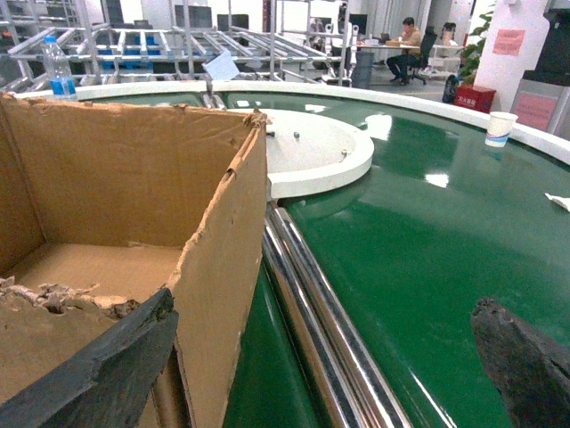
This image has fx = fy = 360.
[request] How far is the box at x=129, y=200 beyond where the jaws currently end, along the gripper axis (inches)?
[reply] about 13.1 in
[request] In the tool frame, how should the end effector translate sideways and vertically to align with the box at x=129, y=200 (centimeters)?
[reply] 22.3 cm left and 13.8 cm down
